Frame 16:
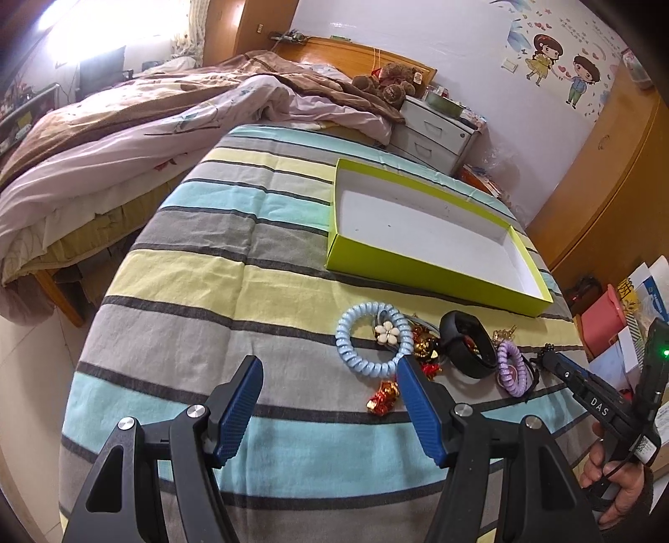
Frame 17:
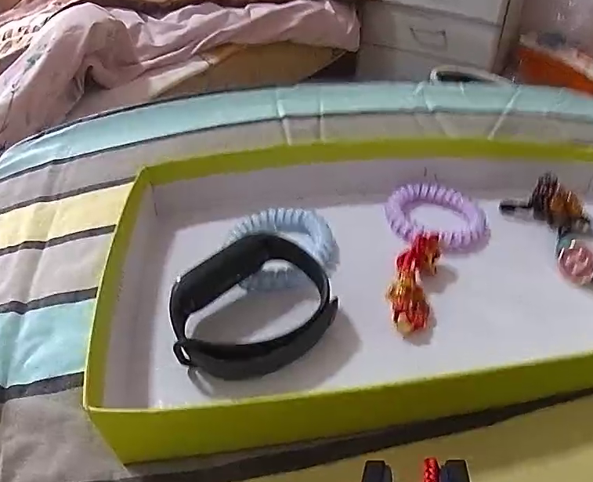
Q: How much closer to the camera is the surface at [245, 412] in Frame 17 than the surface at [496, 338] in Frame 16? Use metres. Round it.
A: 0.07
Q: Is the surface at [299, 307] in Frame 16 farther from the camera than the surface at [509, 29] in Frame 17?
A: no
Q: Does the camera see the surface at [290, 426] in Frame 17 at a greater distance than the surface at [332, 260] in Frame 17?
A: no
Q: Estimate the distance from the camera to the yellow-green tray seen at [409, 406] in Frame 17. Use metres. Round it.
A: 0.15
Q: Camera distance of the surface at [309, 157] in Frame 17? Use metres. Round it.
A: 0.26
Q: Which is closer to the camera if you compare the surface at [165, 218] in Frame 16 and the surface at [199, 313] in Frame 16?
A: surface at [199, 313] in Frame 16
